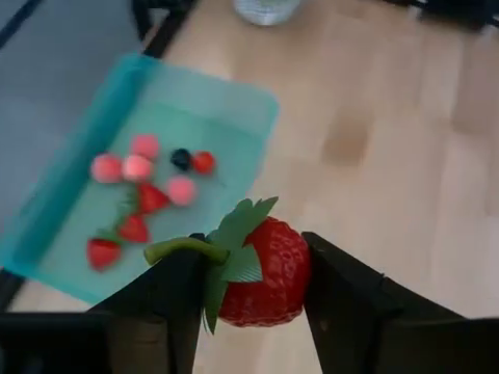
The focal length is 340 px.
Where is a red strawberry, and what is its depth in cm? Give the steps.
Position in the image: (103, 249)
Edge pixels: (103, 239), (103, 269)
Size in pixels = 269 - 239 = 30 px
Real size ≈ 2.9 cm
Depth = focal length × real size / size in pixels = 340 × 2.9 / 30 = 32.9 cm
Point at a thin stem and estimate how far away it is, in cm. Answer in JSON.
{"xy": [193, 243], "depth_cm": 9.5}
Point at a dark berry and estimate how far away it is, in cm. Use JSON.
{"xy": [182, 159], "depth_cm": 37.3}
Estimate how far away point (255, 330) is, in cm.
31.8
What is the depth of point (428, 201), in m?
0.373
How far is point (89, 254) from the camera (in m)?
0.322
